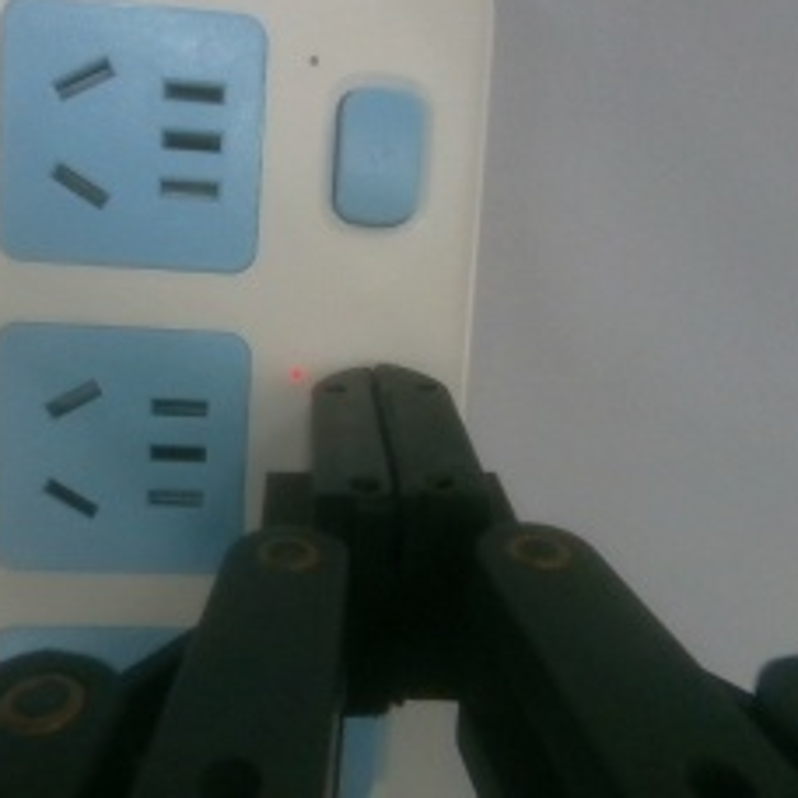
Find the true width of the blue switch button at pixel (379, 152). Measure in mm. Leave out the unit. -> 12
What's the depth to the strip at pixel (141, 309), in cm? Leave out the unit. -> 10.2
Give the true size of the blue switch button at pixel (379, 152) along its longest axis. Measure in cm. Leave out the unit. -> 1.8
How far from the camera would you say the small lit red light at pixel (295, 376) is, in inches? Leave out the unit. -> 4.1
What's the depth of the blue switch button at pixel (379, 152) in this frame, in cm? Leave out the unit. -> 10.2
